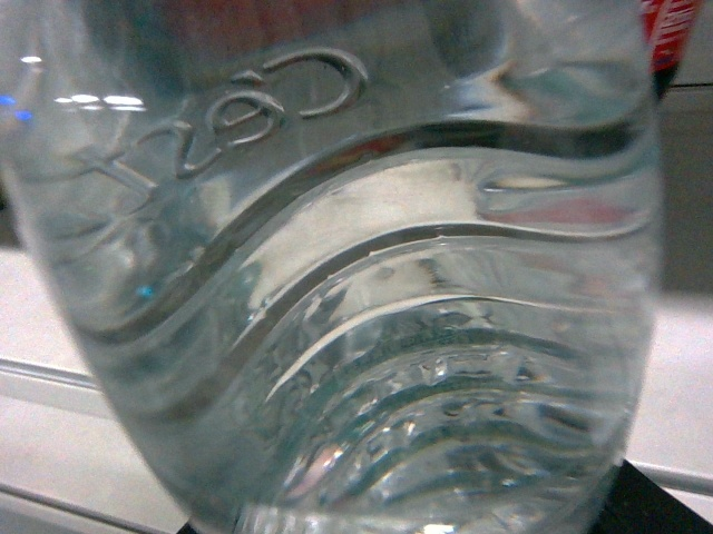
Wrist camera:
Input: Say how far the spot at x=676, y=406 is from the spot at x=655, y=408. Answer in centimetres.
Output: roughly 1 centimetre
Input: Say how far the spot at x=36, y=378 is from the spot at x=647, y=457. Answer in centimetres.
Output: roughly 38 centimetres
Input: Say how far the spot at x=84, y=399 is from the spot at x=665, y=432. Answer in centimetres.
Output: roughly 35 centimetres
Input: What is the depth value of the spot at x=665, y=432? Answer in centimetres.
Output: roughly 21 centimetres
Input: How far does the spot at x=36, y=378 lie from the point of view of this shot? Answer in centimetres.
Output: roughly 31 centimetres
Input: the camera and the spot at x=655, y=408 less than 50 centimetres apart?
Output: yes
